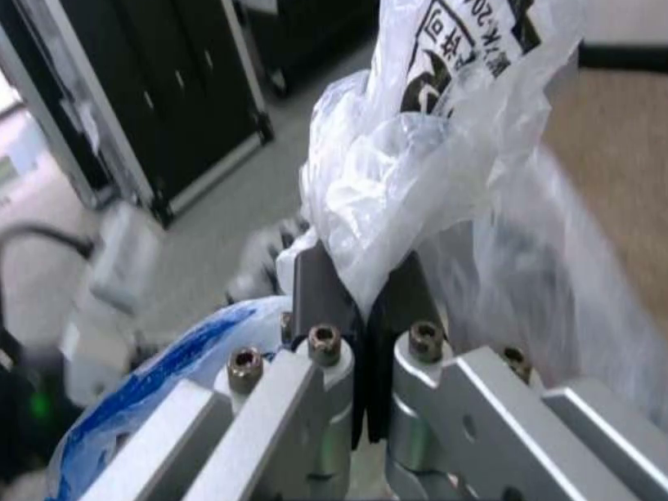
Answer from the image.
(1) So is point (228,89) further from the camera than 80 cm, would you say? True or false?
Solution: true
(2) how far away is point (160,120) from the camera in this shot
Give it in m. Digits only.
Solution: 1.140
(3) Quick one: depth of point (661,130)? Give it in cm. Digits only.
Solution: 74.5
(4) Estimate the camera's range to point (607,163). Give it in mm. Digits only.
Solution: 743
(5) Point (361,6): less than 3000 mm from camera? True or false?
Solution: true
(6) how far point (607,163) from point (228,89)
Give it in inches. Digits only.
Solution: 39.5
